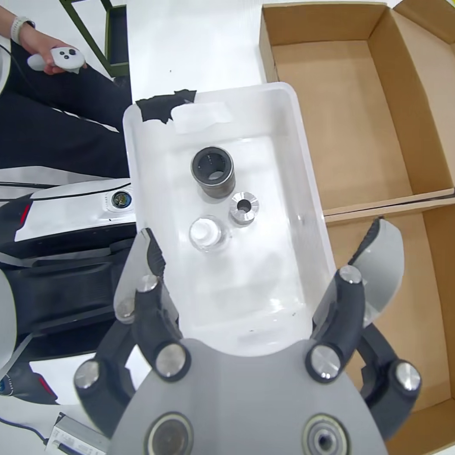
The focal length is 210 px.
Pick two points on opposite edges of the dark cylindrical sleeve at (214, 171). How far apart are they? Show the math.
Actual span ≈ 4.9 cm
Edges: (199, 183), (232, 159)
Apparent span = √((232 - 199)² + (183 - 159)²) = 41 px
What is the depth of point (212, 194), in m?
0.29
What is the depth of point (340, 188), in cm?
32.3
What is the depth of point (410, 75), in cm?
29.4
